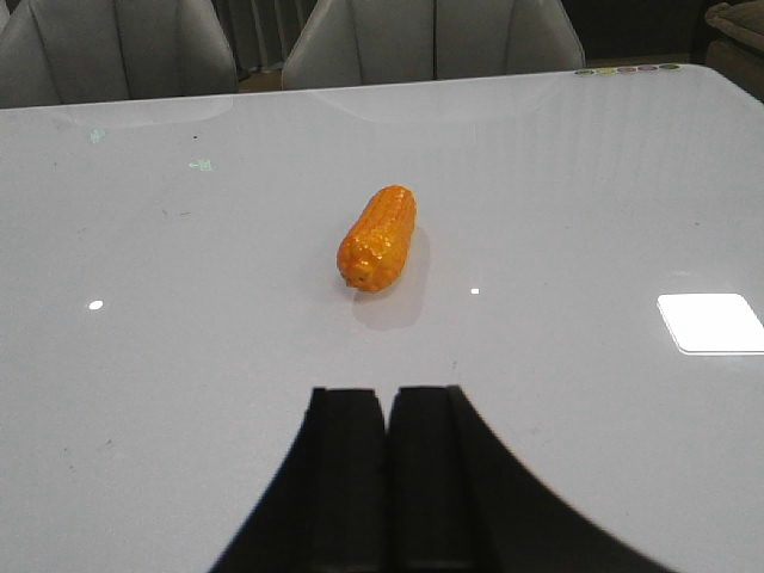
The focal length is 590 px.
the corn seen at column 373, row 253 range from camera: 40 centimetres
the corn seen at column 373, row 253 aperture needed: 4 centimetres
